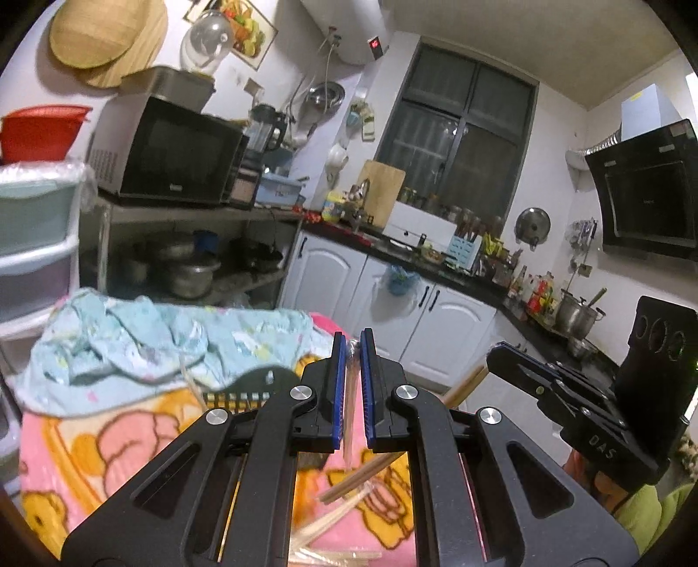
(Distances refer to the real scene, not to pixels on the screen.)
From the spot at pixel 193,479 to the spot at pixel 230,368 it is 1.5 ft.
Comparing how far the spot at pixel 490,163 and the spot at pixel 230,368 are from the camera, the nearer is the spot at pixel 230,368.
From the viewpoint of this photo, the spot at pixel 389,179 is 6.2 ft away.
Going straight from the spot at pixel 172,370 to the spot at pixel 403,237 covers 5.9 ft.
Looking through the camera, the spot at pixel 403,237 is about 6.4 ft away.
The spot at pixel 389,179 and the spot at pixel 490,163 are 2.8 ft apart.
